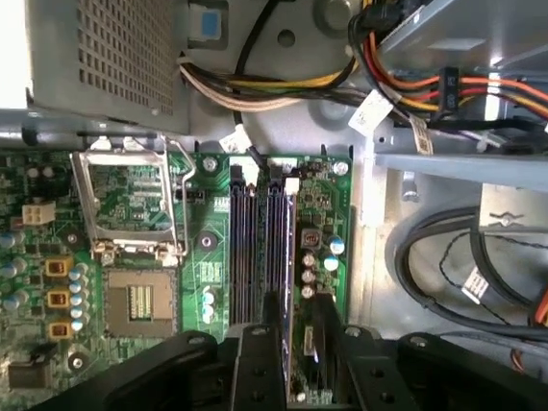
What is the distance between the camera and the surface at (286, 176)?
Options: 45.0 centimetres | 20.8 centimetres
20.8 centimetres
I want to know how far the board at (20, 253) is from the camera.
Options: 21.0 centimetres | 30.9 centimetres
21.0 centimetres
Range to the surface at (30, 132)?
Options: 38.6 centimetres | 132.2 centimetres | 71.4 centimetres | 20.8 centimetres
20.8 centimetres
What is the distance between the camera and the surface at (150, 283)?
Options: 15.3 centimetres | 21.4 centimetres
21.4 centimetres
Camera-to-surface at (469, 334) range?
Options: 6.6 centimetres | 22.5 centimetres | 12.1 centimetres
22.5 centimetres
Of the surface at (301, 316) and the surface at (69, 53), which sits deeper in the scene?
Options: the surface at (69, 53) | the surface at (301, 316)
the surface at (301, 316)
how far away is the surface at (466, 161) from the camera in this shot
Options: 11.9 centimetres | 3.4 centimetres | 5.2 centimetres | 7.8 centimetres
11.9 centimetres
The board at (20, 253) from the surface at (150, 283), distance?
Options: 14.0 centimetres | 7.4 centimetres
7.4 centimetres
